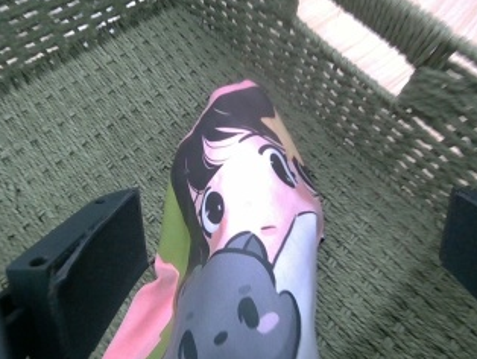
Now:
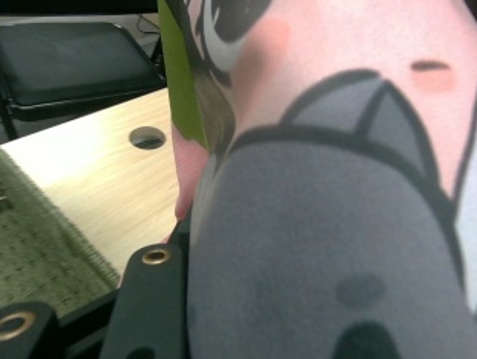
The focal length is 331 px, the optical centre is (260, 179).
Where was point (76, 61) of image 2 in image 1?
out of view
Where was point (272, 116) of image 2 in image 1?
moved
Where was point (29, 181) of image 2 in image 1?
out of view
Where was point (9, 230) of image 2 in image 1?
[181, 27]
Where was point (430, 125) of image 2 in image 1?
moved
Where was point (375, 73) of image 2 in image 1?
moved
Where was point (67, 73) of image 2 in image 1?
out of view
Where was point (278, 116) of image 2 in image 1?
moved
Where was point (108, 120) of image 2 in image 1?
out of view
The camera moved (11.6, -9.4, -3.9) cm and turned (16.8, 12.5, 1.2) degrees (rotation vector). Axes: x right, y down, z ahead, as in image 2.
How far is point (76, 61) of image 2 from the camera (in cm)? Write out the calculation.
In image 1: out of view, so can't triangulate
Depth by eye ≈ 85.9 cm
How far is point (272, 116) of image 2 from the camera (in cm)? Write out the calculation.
In image 1: it moved, so can't triangulate
Depth by eye ≈ 5.5 cm
